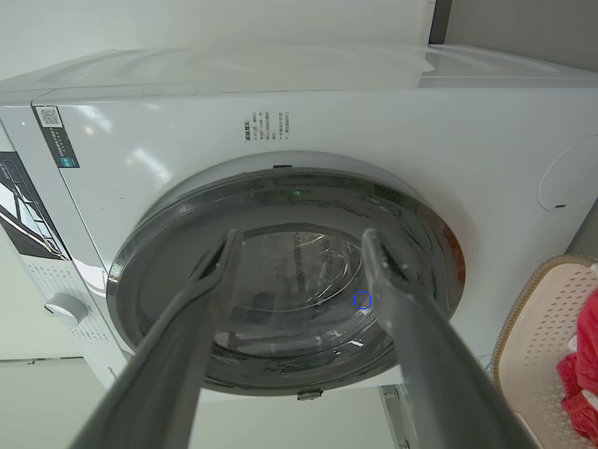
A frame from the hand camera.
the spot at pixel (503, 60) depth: 56 cm
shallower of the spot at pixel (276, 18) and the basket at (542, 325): The basket at (542, 325)
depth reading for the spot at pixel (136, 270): 36 cm
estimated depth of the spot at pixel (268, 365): 58 cm
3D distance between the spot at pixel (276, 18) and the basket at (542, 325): 92 cm
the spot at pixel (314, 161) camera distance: 33 cm
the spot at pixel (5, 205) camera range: 36 cm
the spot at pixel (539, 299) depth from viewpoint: 45 cm
